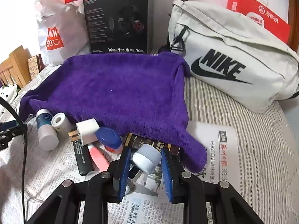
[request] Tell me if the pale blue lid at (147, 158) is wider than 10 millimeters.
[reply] yes
